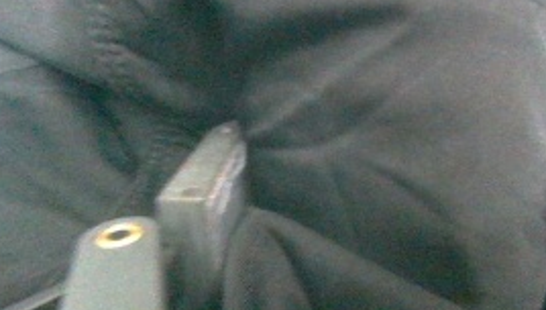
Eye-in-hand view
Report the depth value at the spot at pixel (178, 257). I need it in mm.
Approximately 72 millimetres.

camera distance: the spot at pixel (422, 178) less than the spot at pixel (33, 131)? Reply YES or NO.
YES.

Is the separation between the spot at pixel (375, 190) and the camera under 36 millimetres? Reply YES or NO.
NO.

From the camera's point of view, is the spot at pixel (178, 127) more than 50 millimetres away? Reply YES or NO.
YES.

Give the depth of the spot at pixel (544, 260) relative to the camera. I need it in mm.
Approximately 68 millimetres.

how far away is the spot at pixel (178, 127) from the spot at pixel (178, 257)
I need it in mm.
Approximately 33 millimetres.

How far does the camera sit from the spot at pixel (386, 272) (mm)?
Approximately 68 millimetres.

